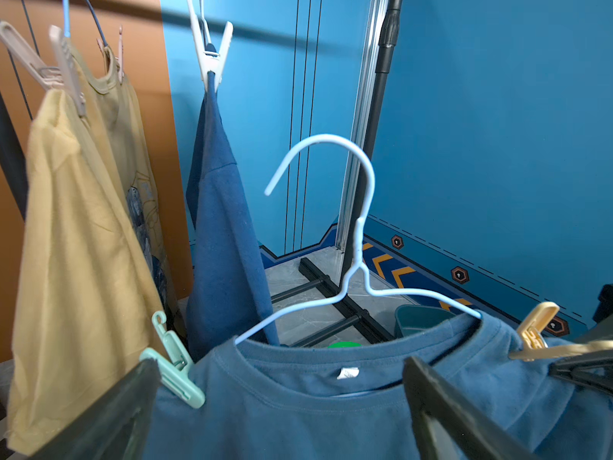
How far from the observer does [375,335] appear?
25.41 inches

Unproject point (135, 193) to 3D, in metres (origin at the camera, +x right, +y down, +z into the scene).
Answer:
(-0.263, -0.052, 0.372)

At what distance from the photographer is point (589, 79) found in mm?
508

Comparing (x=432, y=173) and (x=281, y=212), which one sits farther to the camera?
(x=281, y=212)

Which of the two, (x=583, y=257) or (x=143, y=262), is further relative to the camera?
(x=583, y=257)

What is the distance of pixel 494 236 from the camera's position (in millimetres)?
675

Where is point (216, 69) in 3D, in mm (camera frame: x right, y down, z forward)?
(-83, -138, 228)

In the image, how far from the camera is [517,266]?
65.2 centimetres

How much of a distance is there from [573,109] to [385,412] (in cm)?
63.8

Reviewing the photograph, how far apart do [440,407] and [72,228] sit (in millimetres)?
207

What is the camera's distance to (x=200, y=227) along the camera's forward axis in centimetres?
23.4

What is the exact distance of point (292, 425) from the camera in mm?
219

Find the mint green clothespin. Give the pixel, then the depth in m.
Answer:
[172, 368], 0.189 m

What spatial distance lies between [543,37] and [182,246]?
2.923 feet

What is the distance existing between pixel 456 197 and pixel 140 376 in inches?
31.21

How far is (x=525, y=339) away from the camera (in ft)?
0.707

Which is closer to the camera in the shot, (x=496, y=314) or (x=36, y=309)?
(x=36, y=309)

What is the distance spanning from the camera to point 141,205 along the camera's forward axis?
396mm
